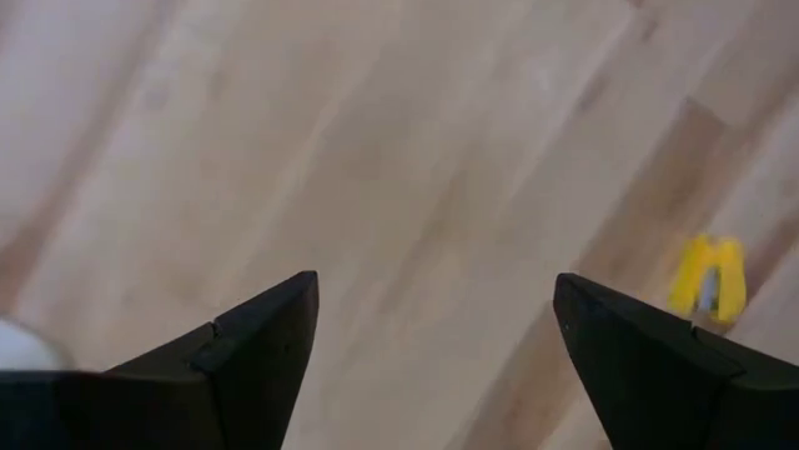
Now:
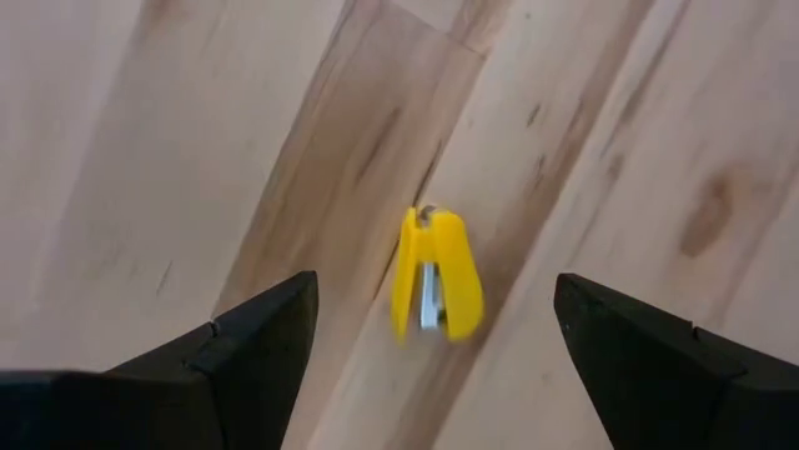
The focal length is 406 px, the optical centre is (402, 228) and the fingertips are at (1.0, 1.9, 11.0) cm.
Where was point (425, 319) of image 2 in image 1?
[702, 304]
